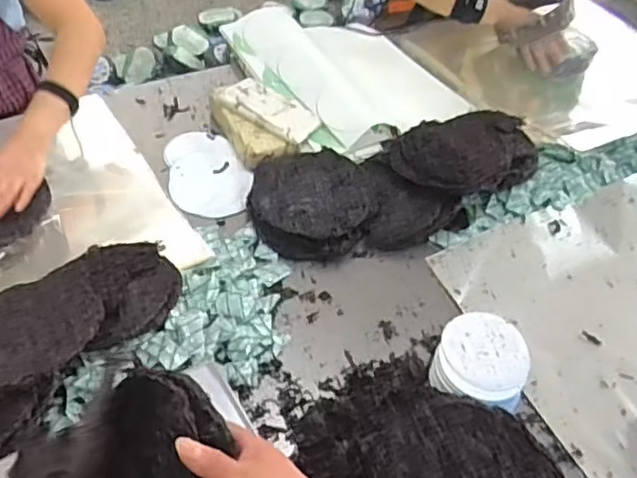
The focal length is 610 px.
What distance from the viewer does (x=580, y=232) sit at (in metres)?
1.06

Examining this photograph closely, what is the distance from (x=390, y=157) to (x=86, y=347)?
611mm

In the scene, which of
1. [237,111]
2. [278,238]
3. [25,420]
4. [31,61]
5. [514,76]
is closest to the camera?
[25,420]

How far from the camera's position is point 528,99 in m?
1.41

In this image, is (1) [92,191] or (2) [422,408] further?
(1) [92,191]

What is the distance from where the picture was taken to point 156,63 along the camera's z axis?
7.162ft

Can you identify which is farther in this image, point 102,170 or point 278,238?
point 102,170

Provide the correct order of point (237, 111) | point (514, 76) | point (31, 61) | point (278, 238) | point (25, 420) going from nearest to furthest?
point (25, 420), point (278, 238), point (237, 111), point (31, 61), point (514, 76)

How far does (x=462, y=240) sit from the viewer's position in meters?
1.04

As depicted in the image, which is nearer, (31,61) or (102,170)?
(102,170)

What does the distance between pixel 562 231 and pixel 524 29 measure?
548 millimetres

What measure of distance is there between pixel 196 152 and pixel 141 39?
5.408ft

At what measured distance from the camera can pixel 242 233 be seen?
1017mm

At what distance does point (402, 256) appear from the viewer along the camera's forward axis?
101.9 centimetres

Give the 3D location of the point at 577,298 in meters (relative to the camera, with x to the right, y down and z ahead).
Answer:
(0.413, 0.094, 0.981)

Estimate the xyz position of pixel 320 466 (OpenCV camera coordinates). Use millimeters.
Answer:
(2, 279, 748)

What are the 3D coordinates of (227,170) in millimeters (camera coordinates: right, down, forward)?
(-166, -125, 1105)

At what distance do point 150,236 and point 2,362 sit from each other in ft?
1.11

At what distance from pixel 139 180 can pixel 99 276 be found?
0.931 ft

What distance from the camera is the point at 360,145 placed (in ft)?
3.72

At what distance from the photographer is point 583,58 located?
1.36m

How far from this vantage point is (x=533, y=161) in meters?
1.12

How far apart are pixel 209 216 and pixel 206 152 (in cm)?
15.5
